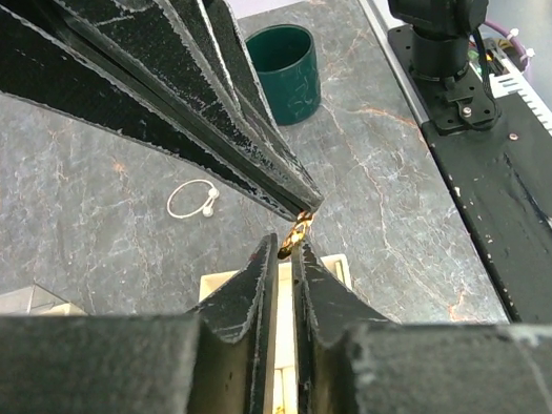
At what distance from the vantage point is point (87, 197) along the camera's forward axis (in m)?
0.515

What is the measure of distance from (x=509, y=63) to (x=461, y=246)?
0.257 metres

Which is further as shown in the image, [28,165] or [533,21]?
[28,165]

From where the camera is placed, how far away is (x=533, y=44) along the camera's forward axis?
0.480 m

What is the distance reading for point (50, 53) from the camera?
0.279 ft

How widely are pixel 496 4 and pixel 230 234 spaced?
47.5 cm

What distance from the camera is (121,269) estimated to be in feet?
1.450

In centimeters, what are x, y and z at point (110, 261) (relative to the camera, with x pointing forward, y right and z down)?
(45.2, -17.8, 5.8)

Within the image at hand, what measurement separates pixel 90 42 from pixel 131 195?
1.418 feet

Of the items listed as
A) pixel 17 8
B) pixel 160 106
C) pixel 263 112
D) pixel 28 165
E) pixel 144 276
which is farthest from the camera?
pixel 28 165

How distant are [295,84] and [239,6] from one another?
1.084 feet

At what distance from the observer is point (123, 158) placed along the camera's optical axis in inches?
21.24

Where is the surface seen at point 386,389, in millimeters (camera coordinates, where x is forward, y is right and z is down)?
(32, 8, 14)

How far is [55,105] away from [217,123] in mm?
37

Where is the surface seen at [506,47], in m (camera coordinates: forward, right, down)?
(0.485, 0.282, -0.195)

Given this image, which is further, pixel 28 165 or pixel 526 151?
pixel 28 165

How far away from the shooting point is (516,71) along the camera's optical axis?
0.463 meters

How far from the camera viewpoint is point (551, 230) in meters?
0.352

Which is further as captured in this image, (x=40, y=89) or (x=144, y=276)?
(x=144, y=276)

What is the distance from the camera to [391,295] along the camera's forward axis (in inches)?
14.10

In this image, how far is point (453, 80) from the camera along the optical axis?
457mm

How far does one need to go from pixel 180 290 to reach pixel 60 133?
0.346 m

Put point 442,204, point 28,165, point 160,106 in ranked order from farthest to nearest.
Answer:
point 28,165 > point 442,204 > point 160,106
